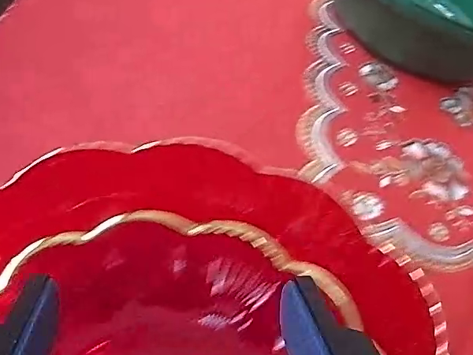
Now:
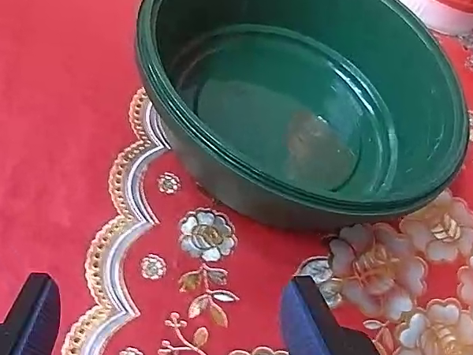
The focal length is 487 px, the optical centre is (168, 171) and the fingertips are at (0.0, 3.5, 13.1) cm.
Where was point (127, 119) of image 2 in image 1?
[310, 13]
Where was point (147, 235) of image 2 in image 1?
[339, 72]
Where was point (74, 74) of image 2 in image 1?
out of view
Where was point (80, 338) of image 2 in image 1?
[309, 121]
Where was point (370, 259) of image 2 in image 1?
out of view
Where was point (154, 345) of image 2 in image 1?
[359, 130]
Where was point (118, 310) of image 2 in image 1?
[330, 109]
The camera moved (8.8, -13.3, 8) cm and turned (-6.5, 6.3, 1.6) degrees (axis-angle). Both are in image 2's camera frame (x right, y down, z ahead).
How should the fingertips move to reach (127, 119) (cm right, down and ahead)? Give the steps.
In image 1: (310, 13)
Lens distortion: too large to triangulate
Estimated depth ≈ 25.9 cm
Right of the camera = (x - centre x) * depth / focal length = (127 - 168) * 25.9 / 487 = -2.2 cm
Down from the camera = (y - centre y) * depth / focal length = (119 - 171) * 25.9 / 487 = -2.8 cm
From the fingertips = (right, down, depth) - fingertips = (-2.2, -2.8, 25.9) - (0.0, 3.5, 13.1) = (-2.2, -6.3, 12.8) cm
Would the fingertips close on that exact spot? no
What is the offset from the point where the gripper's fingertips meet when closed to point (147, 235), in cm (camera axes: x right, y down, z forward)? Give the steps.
In image 1: (339, 72)
Lens distortion: noticeable, but triangulation still works here
Without the rotation = (339, 72) rotated by (6.5, -6.3, -1.6) degrees = (281, 13)
Disparity in y = 13 - 235 = -222 px
Pixels from centre = 13 - 171 = -158 px
Depth = (focal length * move down - pixels from centre * move ahead) / disparity = (487 * (-13.3) - (-158) * 8) / (-222) = (-6477.1 - (-1264)) / (-222) = -5213.1 / (-222) = 23.5 cm
Right of the camera = (x - centre x) * depth / focal length = (147 - 168) * 23.5 / 487 = -1.0 cm
Down from the camera = (y - centre y) * depth / focal length = (235 - 171) * 23.5 / 487 = 3.1 cm
From the fingertips = (right, down, depth) - fingertips = (-1.0, 3.1, 23.5) - (0.0, 3.5, 13.1) = (-1.0, -0.4, 10.4) cm
Would the fingertips close on that exact spot? no
